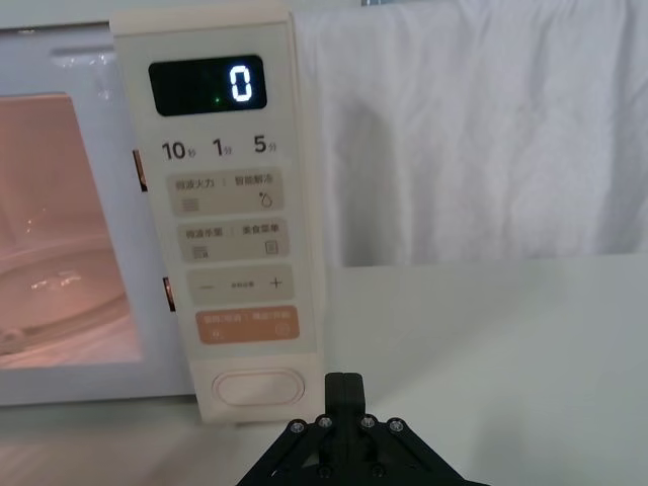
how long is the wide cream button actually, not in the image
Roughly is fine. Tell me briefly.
Roughly 6 cm.
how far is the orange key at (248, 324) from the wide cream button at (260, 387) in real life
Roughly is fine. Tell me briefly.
Straight line: 5 cm.
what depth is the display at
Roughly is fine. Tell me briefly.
I'd say 19 cm.
